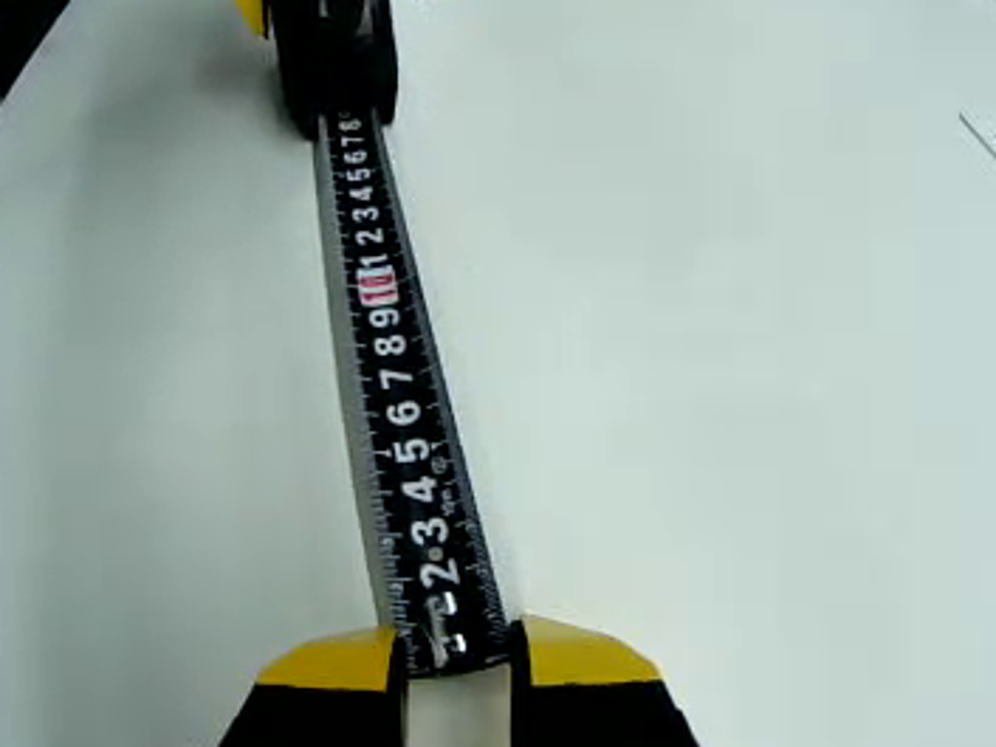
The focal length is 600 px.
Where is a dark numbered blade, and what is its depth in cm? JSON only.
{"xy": [421, 514], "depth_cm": 13.0}
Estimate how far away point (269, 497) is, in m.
0.146
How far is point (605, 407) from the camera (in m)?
0.157
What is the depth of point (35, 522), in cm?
14.1
